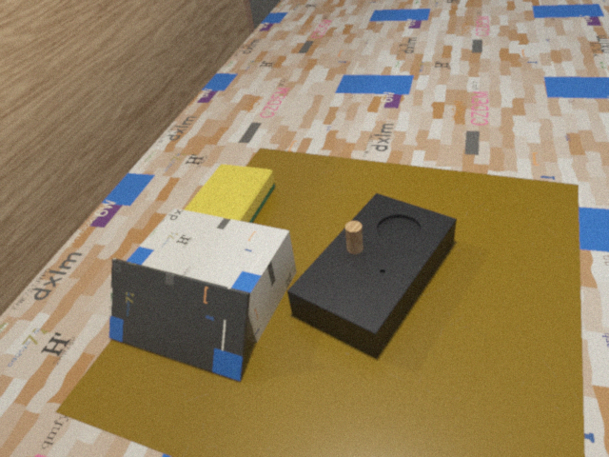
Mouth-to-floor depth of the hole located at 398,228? 4 mm
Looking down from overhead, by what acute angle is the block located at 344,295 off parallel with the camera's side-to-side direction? 54 deg
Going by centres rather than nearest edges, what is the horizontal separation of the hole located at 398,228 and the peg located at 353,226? 47 mm
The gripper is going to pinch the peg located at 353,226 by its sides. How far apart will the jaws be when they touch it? 14 mm
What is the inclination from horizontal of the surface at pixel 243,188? 0 deg
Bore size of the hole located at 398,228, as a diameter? 40 mm
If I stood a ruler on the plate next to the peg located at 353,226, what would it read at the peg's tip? 26 mm
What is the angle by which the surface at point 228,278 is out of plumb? 90 deg
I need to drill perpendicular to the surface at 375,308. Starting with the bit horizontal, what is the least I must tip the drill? 90 deg
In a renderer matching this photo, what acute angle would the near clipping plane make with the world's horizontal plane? 49 deg
